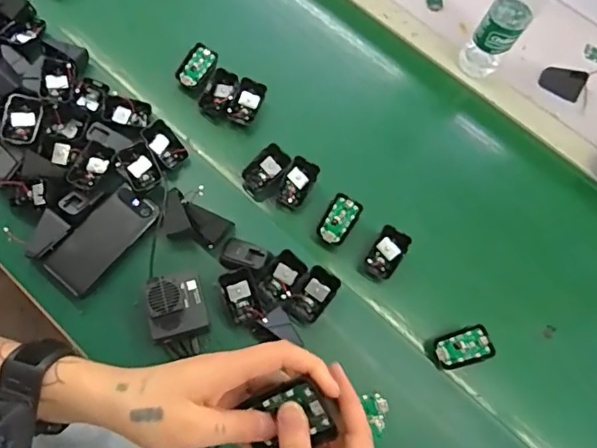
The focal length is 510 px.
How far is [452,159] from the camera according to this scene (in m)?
0.850

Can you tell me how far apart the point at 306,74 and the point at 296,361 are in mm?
606

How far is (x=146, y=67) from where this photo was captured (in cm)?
79.9

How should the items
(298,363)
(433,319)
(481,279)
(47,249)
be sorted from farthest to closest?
(481,279) → (433,319) → (47,249) → (298,363)

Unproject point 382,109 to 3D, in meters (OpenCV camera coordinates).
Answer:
(0.138, -0.193, 0.864)

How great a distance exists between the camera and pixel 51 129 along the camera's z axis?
0.717 m

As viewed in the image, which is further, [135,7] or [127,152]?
[135,7]

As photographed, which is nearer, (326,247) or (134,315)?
(134,315)

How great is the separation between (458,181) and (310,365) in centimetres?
59.1

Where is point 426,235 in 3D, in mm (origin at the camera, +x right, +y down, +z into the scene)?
(204, 18, 843)

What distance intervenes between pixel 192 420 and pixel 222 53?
0.638m

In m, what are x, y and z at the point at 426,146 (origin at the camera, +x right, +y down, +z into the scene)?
(0.207, -0.128, 0.855)

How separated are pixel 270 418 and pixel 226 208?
1.393ft

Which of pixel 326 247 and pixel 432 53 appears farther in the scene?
pixel 432 53

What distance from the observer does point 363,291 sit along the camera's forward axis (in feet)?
2.374

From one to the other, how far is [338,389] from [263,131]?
0.548m

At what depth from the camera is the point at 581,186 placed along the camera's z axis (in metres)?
0.823

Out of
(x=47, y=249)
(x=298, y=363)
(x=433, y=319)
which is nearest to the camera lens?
(x=298, y=363)

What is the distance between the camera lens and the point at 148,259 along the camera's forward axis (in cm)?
68.2

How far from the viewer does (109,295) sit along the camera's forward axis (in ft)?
2.185

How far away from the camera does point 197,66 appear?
2.561 ft

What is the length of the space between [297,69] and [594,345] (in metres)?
0.637

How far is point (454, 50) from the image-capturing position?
35.33 inches
